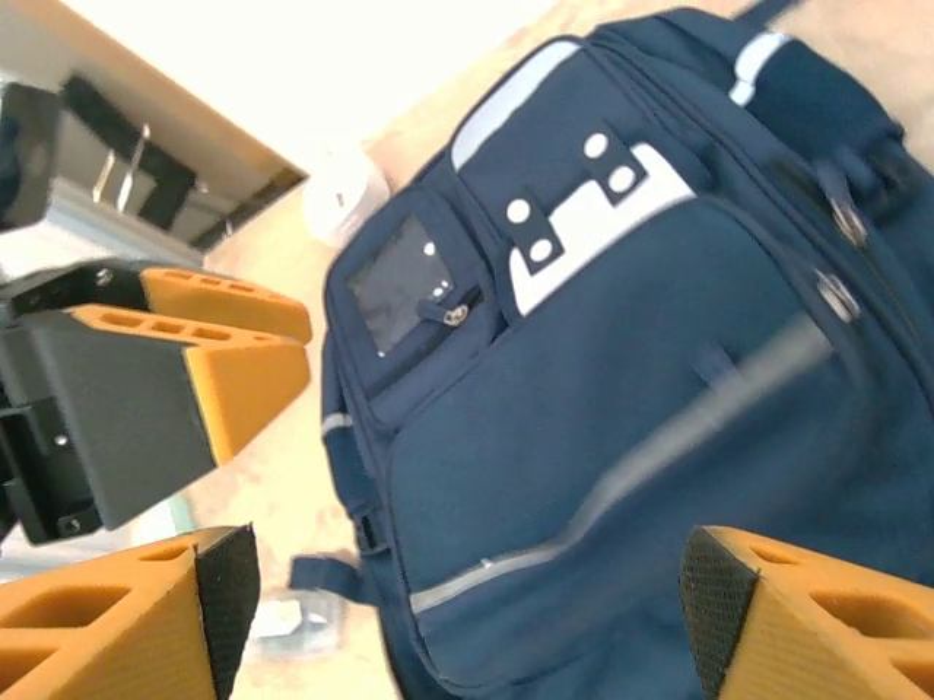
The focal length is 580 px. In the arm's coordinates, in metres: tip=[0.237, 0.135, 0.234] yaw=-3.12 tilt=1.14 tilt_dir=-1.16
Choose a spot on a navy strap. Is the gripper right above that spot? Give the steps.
Navy strap: pixel (313, 572)
Going straight down, the gripper lands at: (765, 624)
Error right in the image ~ -0.325 m
Error up in the image ~ 0.052 m
Image right, in the arm's axes = (cos(yaw), sin(yaw)) = (cos(-3.12), sin(-3.12)) = (-1.000, -0.022)
Image up, in the arm's axes = (-sin(yaw), cos(yaw)) = (0.022, -1.000)
Move = error right * image right + error up * image up = -0.325 * (-1.000, -0.022) + 0.052 * (0.022, -1.000) = (0.326, -0.045) m
Target = tip + move = (0.237, 0.135) + (0.326, -0.045) = (0.563, 0.090) m
Length of the move = sqrt(0.326**2 + (-0.045)**2) = 0.329 m
Lined up (within 0.02 m)? 0.329 >= 0.02, so no
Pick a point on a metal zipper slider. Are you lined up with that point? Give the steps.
Metal zipper slider: pixel (835, 292)
Going straight down, the gripper lands at: (765, 624)
Error right in the image ~ 0.057 m
Error up in the image ~ 0.116 m
Image right, in the arm's axes = (cos(yaw), sin(yaw)) = (cos(-3.12), sin(-3.12)) = (-1.000, -0.022)
Image up, in the arm's axes = (-sin(yaw), cos(yaw)) = (0.022, -1.000)
Move = error right * image right + error up * image up = 0.057 * (-1.000, -0.022) + 0.116 * (0.022, -1.000) = (-0.054, -0.117) m
Target = tip + move = (0.237, 0.135) + (-0.054, -0.117) = (0.183, 0.018) m
Length of the move = sqrt((-0.054)**2 + (-0.117)**2) = 0.129 m
Lined up (within 0.02 m)? 0.129 >= 0.02, so no
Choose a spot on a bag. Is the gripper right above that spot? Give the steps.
Bag: pixel (527, 360)
Going straight down, the gripper lands at: (765, 624)
Error right in the image ~ -0.089 m
Error up in the image ~ 0.134 m
Image right, in the arm's axes = (cos(yaw), sin(yaw)) = (cos(-3.12), sin(-3.12)) = (-1.000, -0.022)
Image up, in the arm's axes = (-sin(yaw), cos(yaw)) = (0.022, -1.000)
Move = error right * image right + error up * image up = -0.089 * (-1.000, -0.022) + 0.134 * (0.022, -1.000) = (0.092, -0.132) m
Target = tip + move = (0.237, 0.135) + (0.092, -0.132) = (0.329, 0.003) m
Length of the move = sqrt(0.092**2 + (-0.132)**2) = 0.161 m
Lined up (within 0.02 m)? 0.161 >= 0.02, so no
